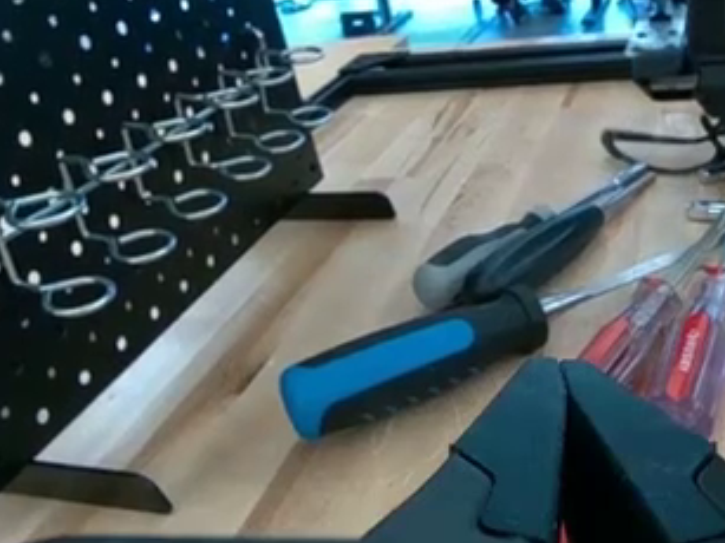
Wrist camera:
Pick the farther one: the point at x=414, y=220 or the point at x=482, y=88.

Probably the point at x=482, y=88.

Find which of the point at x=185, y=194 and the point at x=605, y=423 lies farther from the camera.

The point at x=185, y=194, I'd say.

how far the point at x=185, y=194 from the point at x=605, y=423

I get 36.1 centimeters.

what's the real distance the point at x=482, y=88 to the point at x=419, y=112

About 7.8 centimeters, straight-line.

